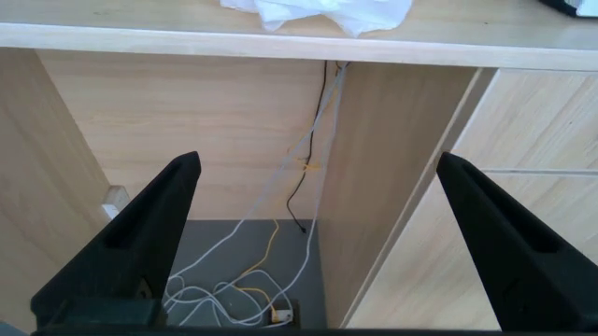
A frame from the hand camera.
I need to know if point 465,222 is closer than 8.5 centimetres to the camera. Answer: No
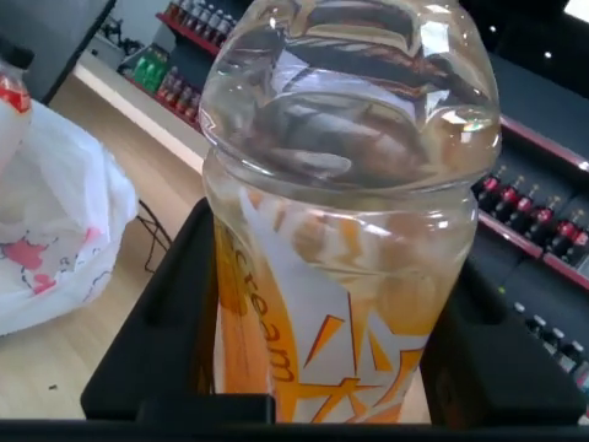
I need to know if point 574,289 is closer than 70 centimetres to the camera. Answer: No
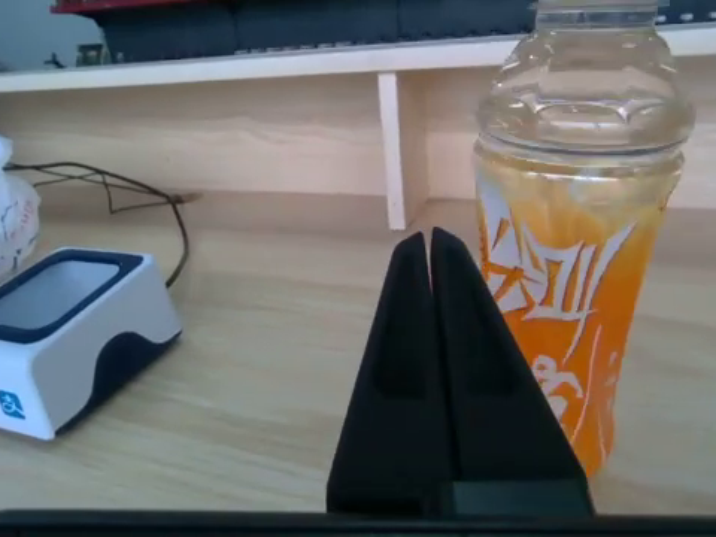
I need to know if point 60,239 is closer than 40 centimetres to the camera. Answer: No
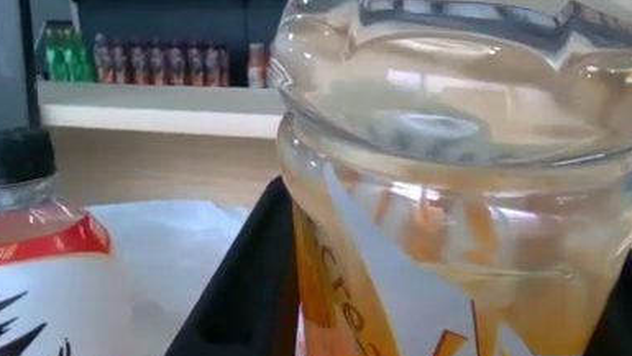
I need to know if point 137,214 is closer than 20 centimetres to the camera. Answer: No
